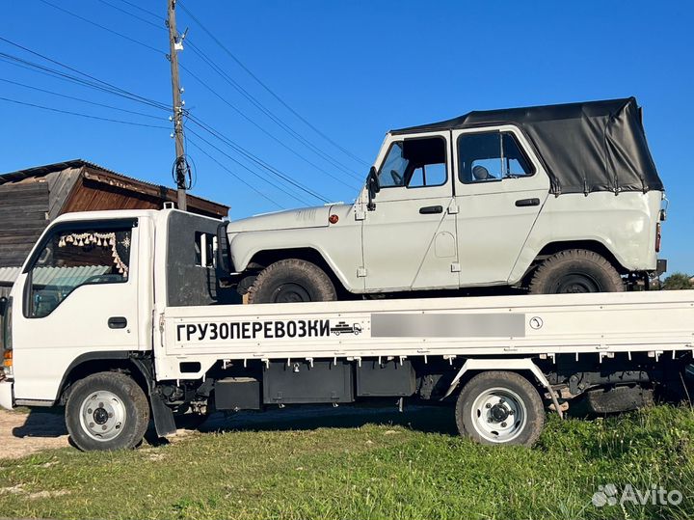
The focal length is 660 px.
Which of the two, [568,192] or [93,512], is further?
[568,192]

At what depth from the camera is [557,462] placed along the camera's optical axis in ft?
19.8

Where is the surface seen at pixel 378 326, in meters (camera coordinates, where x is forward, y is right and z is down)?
(6.90, 0.33, 0.69)

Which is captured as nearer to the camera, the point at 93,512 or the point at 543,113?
the point at 93,512

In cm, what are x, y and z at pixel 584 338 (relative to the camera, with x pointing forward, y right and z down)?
(655, 234, 77)

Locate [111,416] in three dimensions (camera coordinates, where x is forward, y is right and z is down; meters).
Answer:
(7.60, -2.69, 1.79)

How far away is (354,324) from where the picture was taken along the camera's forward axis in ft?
22.7

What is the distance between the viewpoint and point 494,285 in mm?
6953

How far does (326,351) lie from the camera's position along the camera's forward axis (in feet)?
23.0

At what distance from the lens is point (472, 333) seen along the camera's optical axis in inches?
265

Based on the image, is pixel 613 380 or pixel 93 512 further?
pixel 613 380

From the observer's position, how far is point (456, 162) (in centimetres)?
718

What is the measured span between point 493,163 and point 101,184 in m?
12.8

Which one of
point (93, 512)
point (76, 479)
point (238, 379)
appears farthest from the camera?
point (238, 379)

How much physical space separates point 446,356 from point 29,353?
15.6 feet

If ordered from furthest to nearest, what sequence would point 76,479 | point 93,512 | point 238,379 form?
1. point 238,379
2. point 76,479
3. point 93,512

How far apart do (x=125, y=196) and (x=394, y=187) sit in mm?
12702

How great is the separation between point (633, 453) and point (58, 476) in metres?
5.34

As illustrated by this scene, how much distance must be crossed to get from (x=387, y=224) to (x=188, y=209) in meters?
13.5

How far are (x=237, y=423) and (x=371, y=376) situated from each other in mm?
3437

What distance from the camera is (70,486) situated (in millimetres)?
6121

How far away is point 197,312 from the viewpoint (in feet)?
24.0

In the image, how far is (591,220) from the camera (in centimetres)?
675
